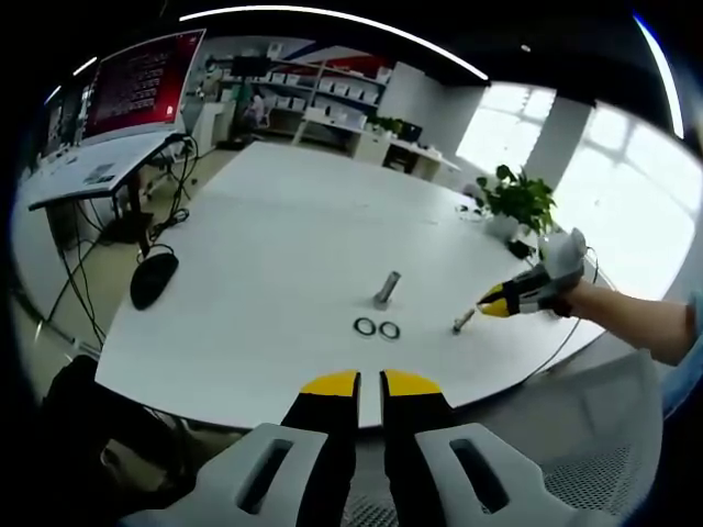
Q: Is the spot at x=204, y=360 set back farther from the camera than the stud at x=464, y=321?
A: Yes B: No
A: B
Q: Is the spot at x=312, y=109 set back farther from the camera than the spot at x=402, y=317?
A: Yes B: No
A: A
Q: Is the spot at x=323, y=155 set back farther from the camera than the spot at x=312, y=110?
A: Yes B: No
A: B
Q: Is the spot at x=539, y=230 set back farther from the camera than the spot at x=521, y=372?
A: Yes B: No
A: A
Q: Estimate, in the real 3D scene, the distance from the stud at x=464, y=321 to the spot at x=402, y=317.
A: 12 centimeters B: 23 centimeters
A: A
